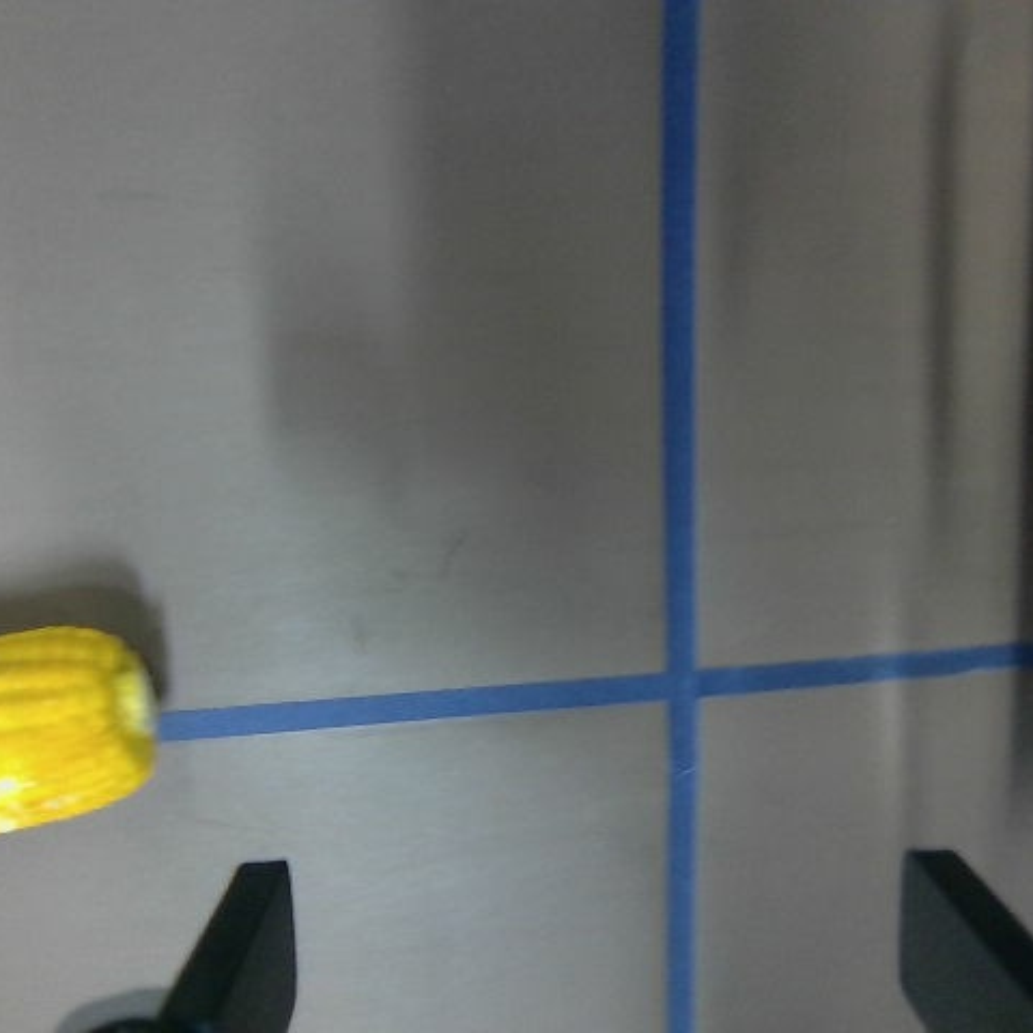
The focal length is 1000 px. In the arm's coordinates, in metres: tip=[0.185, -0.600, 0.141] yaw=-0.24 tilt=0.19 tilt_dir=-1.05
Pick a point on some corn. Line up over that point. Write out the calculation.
Corn: pixel (5, 732)
Spot straight below the gripper: (491, 594)
Offset right in the picture ≈ -0.131 m
Offset up in the picture ≈ -0.019 m
Picture right, in the arm's axes = (cos(yaw), sin(yaw)) = (cos(-0.24), sin(-0.24)) = (0.971, -0.238)
Picture up, in the arm's axes = (-sin(yaw), cos(yaw)) = (0.238, 0.971)
Move = offset right × picture right + offset up × picture up = -0.131 × (0.971, -0.238) + (-0.019) × (0.238, 0.971) = (-0.132, 0.013) m
Goal = tip + move = (0.185, -0.600) + (-0.132, 0.013) = (0.053, -0.587) m
Length of the move = √((-0.132)² + 0.013²) = 0.133 m
Already lined up (within 0.02 m)? 0.133 ≥ 0.02, so no
